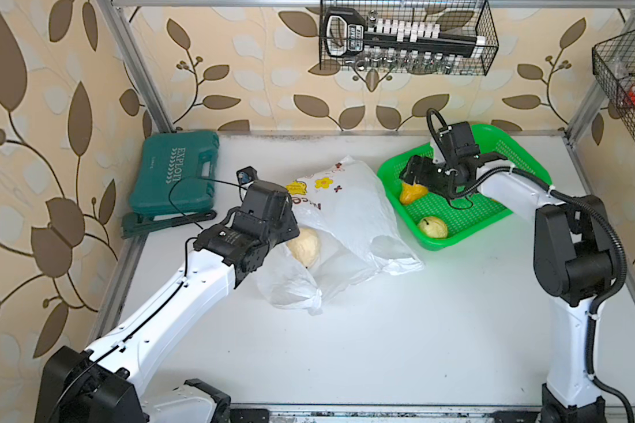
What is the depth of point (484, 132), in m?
1.124
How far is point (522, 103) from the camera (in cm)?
119.9
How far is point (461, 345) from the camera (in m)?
0.875
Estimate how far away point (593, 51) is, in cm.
87.8
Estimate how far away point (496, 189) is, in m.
0.735
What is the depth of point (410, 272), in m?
0.755
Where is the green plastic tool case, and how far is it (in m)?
(175, 174), 1.082 m
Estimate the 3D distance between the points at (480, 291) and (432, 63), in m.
0.518
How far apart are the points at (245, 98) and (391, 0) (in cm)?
49.0
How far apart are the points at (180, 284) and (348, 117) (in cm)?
81.2
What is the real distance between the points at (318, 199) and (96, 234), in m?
0.507
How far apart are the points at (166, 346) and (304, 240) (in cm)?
48.9
